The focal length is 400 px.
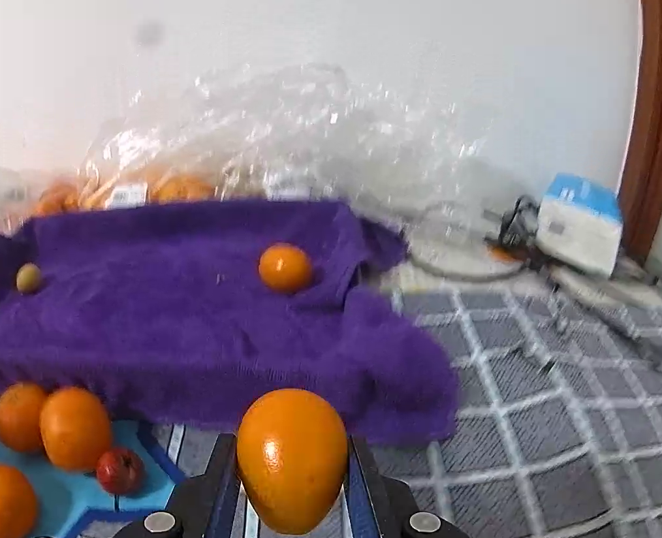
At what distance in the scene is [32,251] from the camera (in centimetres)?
32.0

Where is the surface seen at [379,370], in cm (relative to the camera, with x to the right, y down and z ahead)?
(2.2, 4.5, 17.6)

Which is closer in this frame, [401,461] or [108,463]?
[108,463]

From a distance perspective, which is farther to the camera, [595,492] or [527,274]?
[527,274]

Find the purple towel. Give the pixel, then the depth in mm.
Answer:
[166,318], 251 mm

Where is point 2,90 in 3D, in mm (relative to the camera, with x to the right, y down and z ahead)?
(-467, -301, 409)

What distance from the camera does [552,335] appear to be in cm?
25.2

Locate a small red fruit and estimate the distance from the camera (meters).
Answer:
(120, 468), 0.143 meters

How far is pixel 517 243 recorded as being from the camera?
35.6 centimetres

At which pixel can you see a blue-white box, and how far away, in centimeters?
(580, 223), 33.7 centimeters

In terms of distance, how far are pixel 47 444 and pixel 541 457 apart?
0.241 metres

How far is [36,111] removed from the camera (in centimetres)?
43.4

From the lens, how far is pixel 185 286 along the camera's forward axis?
283 millimetres

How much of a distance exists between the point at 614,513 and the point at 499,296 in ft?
0.577

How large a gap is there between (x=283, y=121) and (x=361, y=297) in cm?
27.1

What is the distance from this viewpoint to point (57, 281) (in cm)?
28.9

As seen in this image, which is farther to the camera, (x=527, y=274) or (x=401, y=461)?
(x=527, y=274)

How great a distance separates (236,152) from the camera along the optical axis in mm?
423

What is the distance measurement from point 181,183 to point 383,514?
1.301 feet

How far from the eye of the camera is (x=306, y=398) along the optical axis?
10.9cm
